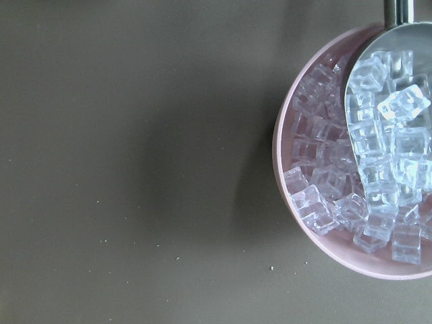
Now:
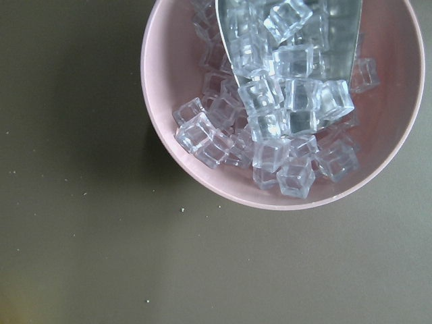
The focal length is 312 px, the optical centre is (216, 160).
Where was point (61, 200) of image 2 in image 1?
[154, 266]
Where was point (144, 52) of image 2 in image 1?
[279, 139]
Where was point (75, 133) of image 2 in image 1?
[167, 198]
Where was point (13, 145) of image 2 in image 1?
[104, 214]
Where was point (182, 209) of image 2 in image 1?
[271, 267]
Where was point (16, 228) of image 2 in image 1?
[108, 298]
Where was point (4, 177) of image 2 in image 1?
[95, 247]
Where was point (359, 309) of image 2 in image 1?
out of view
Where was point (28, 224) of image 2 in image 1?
[120, 293]
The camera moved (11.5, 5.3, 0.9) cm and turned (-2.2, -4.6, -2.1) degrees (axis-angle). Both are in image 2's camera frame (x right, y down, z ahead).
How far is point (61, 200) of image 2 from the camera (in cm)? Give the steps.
Same point in image 1: (154, 266)
Lens distortion: small
Corrected for the turn = (154, 266) rotated by (2.2, 4.6, 2.1) degrees = (177, 250)
Disparity in x = 177 - 61 = 116 px
Pixels from centre = 177 - 216 = -39 px
Depth = (focal length · move right - pixels from centre · move ahead) / disparity = (312 · 11.5 - (-39) · 0.9) / 116 = (3588 - (-35.1)) / 116 = 3623.1 / 116 = 31.2 cm
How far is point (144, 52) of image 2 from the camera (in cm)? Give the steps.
Same point in image 1: (279, 139)
Lens distortion: small
Corrected for the turn = (279, 139) rotated by (2.2, 4.6, 2.1) degrees = (307, 129)
Disparity in x = 307 - 144 = 163 px
Pixels from centre = 307 - 216 = 91 px
Depth = (focal length · move right - pixels from centre · move ahead) / disparity = (312 · 11.5 - 91 · 0.9) / 163 = (3588 - 81.9) / 163 = 3506.1 / 163 = 21.5 cm
